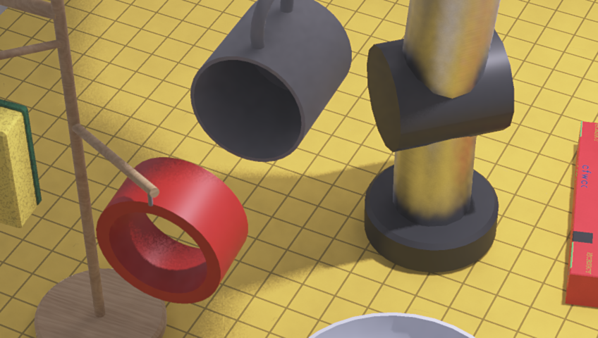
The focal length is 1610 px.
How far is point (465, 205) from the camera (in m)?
1.369
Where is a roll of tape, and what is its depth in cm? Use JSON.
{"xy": [159, 253], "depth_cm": 117.7}
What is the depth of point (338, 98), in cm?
154.6
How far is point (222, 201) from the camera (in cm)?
112.0
